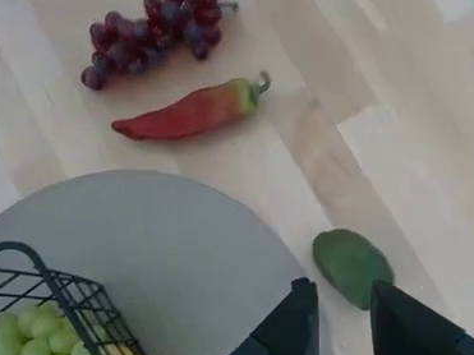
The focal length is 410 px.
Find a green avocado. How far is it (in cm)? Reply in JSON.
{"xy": [353, 263], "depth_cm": 31.2}
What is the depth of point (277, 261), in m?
0.359
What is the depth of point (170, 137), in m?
0.362
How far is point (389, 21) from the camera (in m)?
0.384
